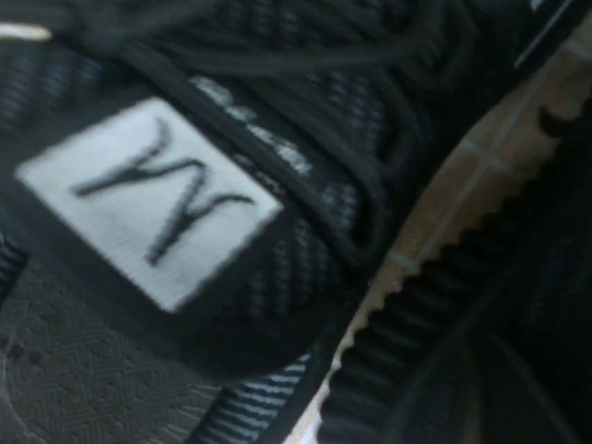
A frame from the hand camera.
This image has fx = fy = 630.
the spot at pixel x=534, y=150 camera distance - 17.4 centimeters
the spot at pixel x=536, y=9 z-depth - 16.5 centimeters
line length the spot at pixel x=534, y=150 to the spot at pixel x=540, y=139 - 0.3 centimeters
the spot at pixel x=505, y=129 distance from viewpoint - 17.3 centimeters
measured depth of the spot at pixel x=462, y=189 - 17.5 centimeters
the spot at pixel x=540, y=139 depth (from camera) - 17.3 centimeters
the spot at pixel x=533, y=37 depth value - 16.7 centimeters
